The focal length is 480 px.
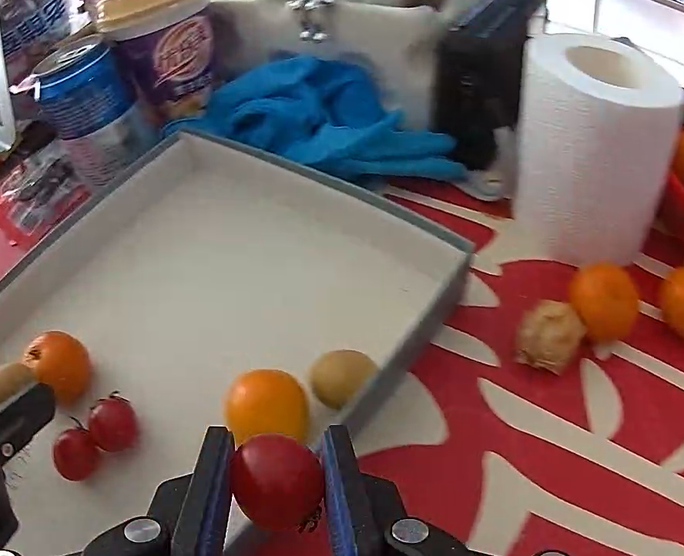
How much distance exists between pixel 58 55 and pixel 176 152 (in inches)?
4.34

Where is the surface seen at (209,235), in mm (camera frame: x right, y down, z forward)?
(-76, -26, 269)

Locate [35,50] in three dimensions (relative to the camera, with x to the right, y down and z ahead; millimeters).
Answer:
(-291, -237, 362)

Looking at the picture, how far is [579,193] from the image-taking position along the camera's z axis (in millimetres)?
200

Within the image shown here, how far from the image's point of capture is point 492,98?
234 millimetres

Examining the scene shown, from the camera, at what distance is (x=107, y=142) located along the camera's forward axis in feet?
0.896

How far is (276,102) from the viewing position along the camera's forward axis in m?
0.279

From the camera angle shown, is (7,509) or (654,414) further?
(654,414)

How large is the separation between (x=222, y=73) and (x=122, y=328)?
7.62 inches

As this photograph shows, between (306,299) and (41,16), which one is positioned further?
(41,16)

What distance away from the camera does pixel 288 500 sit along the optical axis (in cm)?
10.3

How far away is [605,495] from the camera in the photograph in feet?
0.513

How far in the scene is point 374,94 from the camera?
0.901 ft

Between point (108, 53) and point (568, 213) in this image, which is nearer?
point (568, 213)

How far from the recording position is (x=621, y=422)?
0.175 meters

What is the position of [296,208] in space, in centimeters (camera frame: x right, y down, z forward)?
(-2.5, -3.9, 26.6)

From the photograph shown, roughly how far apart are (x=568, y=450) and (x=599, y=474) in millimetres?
18

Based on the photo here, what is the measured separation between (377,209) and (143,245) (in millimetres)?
145

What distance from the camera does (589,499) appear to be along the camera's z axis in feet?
0.514

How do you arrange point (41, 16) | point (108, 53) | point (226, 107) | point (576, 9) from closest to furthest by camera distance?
point (108, 53), point (226, 107), point (41, 16), point (576, 9)

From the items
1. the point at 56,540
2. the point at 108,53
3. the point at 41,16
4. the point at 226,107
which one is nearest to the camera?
the point at 56,540

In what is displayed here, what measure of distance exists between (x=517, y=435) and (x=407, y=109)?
0.191 m

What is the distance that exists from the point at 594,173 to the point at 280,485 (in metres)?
0.181
